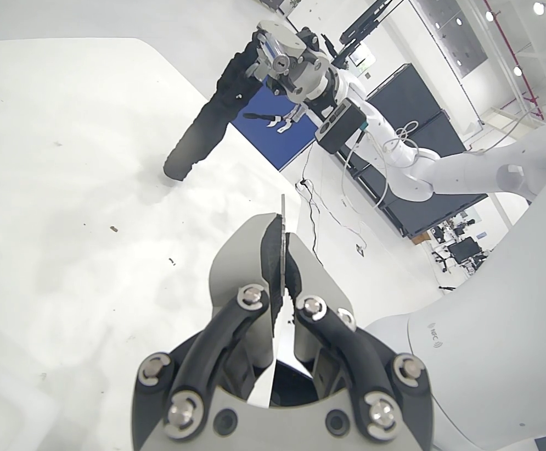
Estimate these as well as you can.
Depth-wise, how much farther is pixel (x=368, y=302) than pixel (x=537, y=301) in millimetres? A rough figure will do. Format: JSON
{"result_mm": 2029}
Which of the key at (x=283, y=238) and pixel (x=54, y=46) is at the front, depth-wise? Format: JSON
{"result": "key at (x=283, y=238)"}
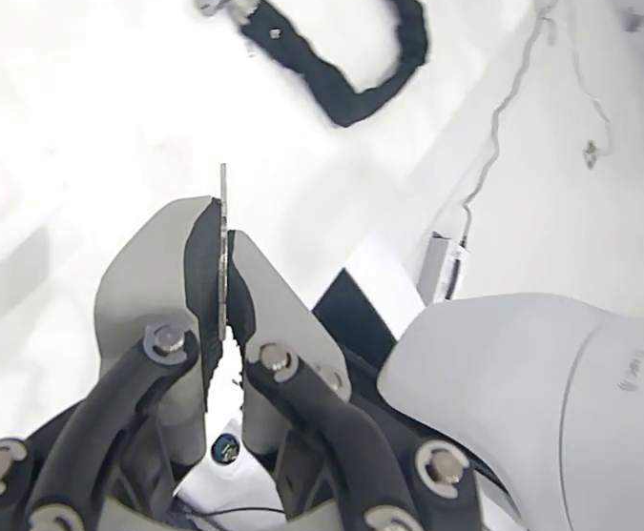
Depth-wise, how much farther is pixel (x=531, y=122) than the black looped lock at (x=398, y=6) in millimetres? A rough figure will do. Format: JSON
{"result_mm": 1670}
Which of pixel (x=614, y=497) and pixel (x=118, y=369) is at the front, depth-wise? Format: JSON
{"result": "pixel (x=118, y=369)"}
